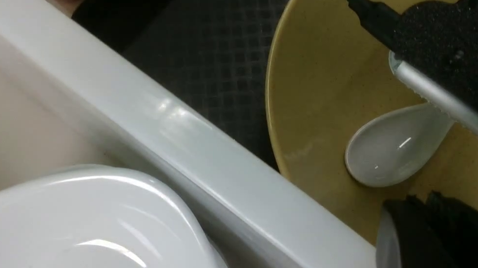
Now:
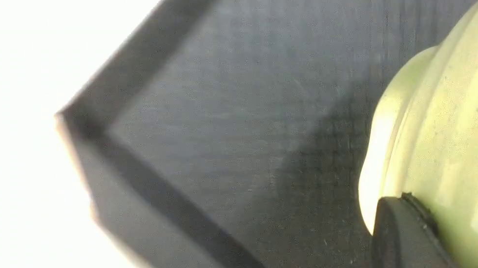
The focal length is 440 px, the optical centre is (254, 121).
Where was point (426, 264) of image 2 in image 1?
on the gripper
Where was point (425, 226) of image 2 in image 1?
on the gripper
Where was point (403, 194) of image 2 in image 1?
moved
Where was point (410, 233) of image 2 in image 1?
on the gripper
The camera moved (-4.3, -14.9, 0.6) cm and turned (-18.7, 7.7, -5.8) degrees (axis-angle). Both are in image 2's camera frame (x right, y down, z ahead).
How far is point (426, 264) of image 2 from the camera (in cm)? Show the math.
In image 1: it moves with the camera, so can't triangulate
Estimated depth ~ 8.6 cm
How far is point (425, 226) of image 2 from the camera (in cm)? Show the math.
In image 1: it moves with the camera, so can't triangulate
Estimated depth ~ 9.9 cm
